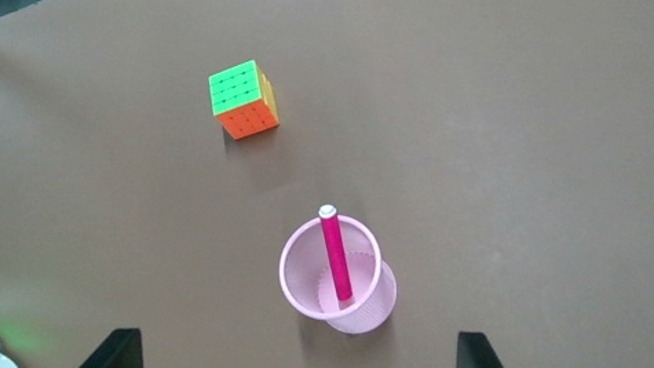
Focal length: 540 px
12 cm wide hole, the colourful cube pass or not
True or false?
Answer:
true
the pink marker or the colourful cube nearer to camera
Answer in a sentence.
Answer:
It looks like the pink marker is nearer.
